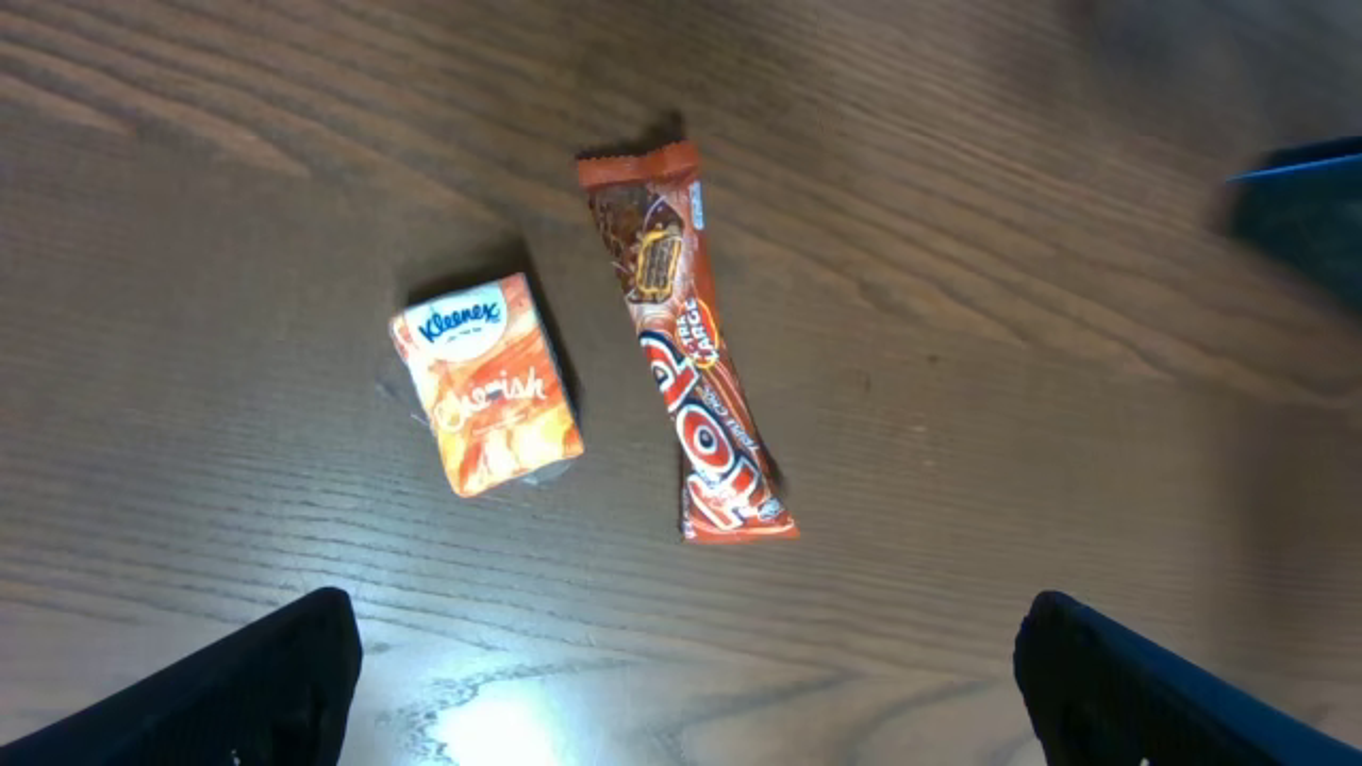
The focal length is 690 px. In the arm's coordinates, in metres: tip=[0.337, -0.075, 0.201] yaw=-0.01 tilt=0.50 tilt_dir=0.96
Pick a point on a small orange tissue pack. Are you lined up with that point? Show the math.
Small orange tissue pack: at (471, 339)
Spot straight below the gripper: (546, 451)
Offset right in the picture ≈ -0.027 m
Offset up in the picture ≈ 0.043 m
Picture right, in the arm's axes = (cos(yaw), sin(yaw)) = (cos(-0.01), sin(-0.01)) = (1.000, -0.010)
Picture up, in the arm's axes = (-sin(yaw), cos(yaw)) = (0.010, 1.000)
Move = offset right * picture right + offset up * picture up = -0.027 * (1.000, -0.010) + 0.043 * (0.010, 1.000) = (-0.027, 0.043) m
Target = tip + move = (0.337, -0.075) + (-0.027, 0.043) = (0.310, -0.032) m
Distance to move = sqrt((-0.027)^2 + 0.043^2) = 0.051 m
Lined up (within 0.02 m)? 0.051 >= 0.02, so no
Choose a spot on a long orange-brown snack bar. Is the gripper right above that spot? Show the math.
Long orange-brown snack bar: at (641, 188)
Spot straight below the gripper: (546, 451)
Offset right in the picture ≈ 0.038 m
Offset up in the picture ≈ 0.104 m
Picture right, in the arm's axes = (cos(yaw), sin(yaw)) = (cos(-0.01), sin(-0.01)) = (1.000, -0.010)
Picture up, in the arm's axes = (-sin(yaw), cos(yaw)) = (0.010, 1.000)
Move = offset right * picture right + offset up * picture up = 0.038 * (1.000, -0.010) + 0.104 * (0.010, 1.000) = (0.039, 0.104) m
Target = tip + move = (0.337, -0.075) + (0.039, 0.104) = (0.376, 0.029) m
Distance to move = sqrt(0.039^2 + 0.104^2) = 0.111 m
Lined up (within 0.02 m)? 0.111 >= 0.02, so no
